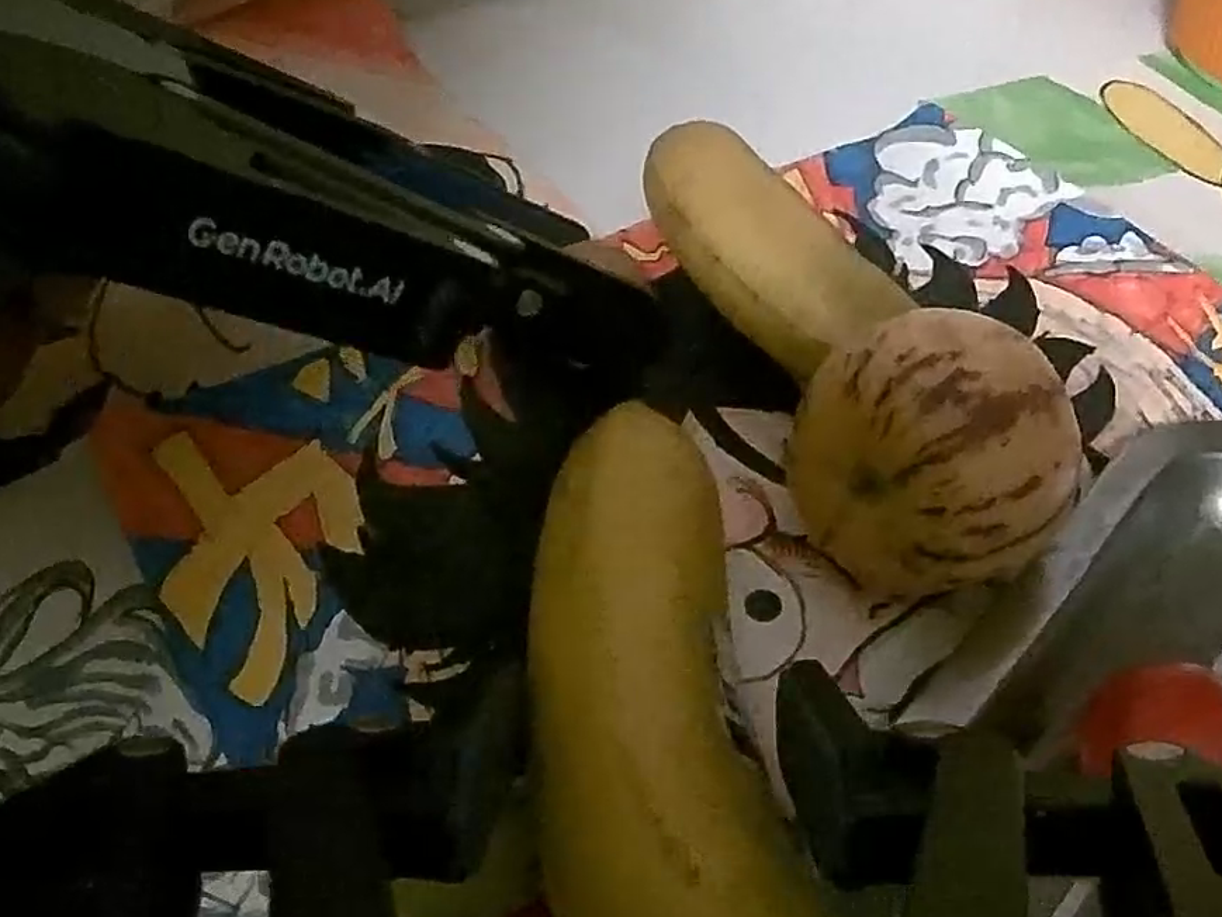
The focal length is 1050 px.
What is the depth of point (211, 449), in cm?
20.7
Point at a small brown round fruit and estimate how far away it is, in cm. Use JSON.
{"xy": [938, 445], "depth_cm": 16.9}
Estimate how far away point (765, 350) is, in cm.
23.1
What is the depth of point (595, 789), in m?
0.118
